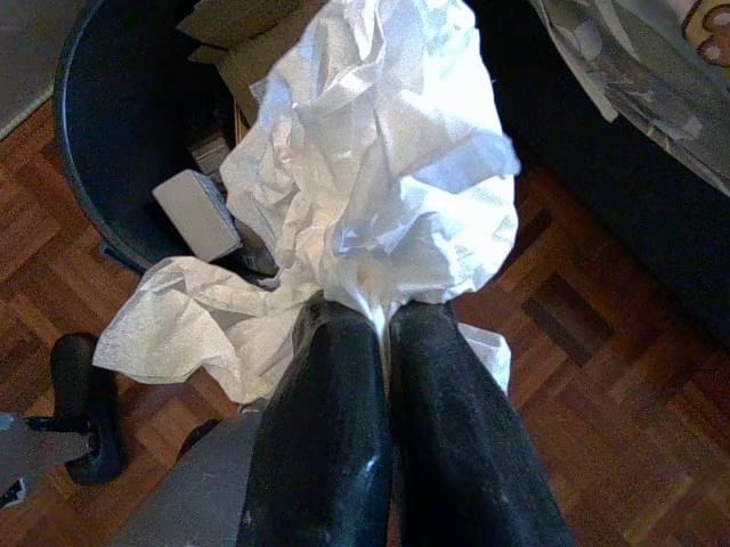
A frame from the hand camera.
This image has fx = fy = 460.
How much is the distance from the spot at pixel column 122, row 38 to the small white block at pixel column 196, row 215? about 0.157 m
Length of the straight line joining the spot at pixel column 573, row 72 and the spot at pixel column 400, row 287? about 0.487 m
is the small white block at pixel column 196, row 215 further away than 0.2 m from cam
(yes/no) yes
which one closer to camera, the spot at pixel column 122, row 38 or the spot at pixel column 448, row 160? the spot at pixel column 448, row 160
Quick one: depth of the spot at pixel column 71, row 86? about 0.339 m
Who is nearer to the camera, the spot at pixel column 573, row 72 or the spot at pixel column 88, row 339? the spot at pixel column 573, row 72
